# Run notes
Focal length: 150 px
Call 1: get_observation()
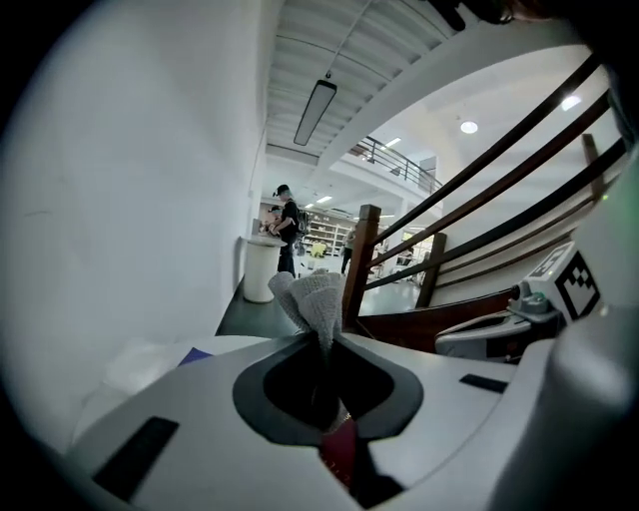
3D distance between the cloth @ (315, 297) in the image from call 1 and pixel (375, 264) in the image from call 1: 1.283 m
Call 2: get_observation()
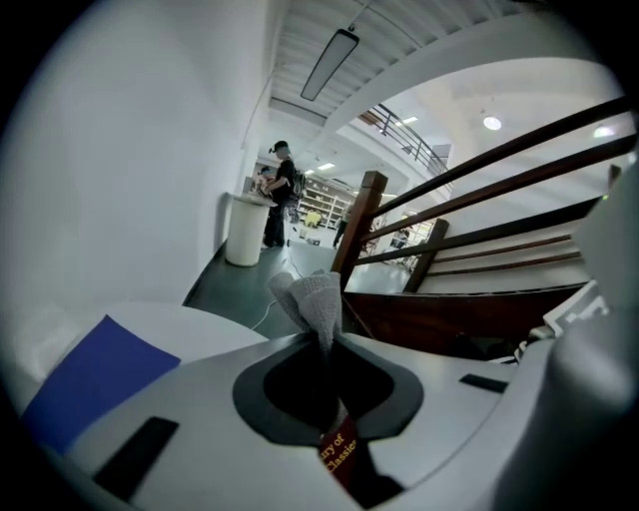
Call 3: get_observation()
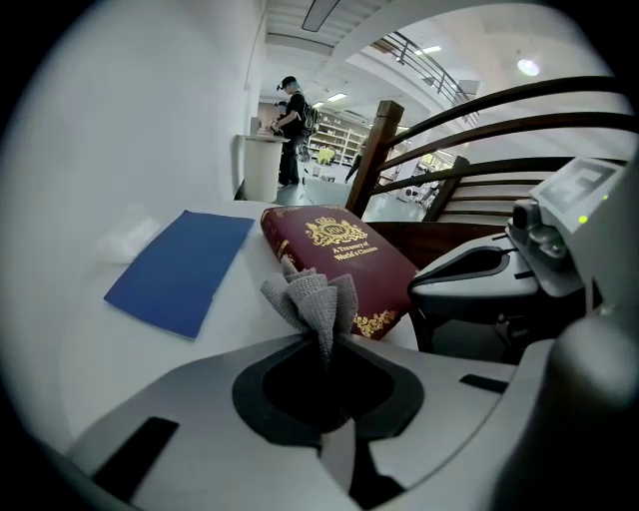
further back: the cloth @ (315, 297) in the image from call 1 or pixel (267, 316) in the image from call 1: Pixel (267, 316) in the image from call 1
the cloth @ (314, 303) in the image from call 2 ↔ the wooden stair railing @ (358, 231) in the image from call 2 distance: 1.234 m
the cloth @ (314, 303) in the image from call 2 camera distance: 0.097 m
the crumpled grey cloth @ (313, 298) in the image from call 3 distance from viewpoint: 0.099 m
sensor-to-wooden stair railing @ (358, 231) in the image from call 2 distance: 1.259 m
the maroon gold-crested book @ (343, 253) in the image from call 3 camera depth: 0.178 m
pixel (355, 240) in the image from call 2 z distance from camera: 1.286 m
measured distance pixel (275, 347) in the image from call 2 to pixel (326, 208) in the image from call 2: 5.346 m
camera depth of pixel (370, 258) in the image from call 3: 0.184 m
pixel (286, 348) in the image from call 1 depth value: 0.078 m
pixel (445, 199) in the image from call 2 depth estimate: 3.875 m
